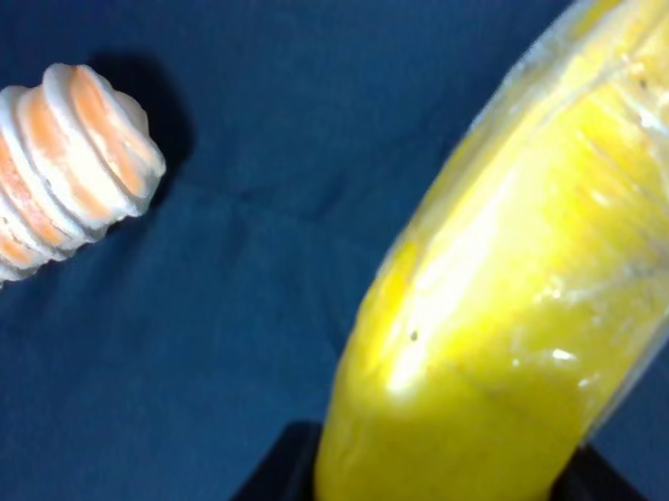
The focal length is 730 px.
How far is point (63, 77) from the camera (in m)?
0.244
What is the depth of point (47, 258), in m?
0.271
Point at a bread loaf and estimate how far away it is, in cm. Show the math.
Location: (67, 163)
Opposite edges: (83, 65), (83, 245)
Apparent size = 245 - 65 = 180 px
True size ≈ 6.2 cm
Distance = focal length · true size / apparent size = 730 · 6.2 / 180 = 25.1 cm
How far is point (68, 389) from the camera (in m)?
0.314
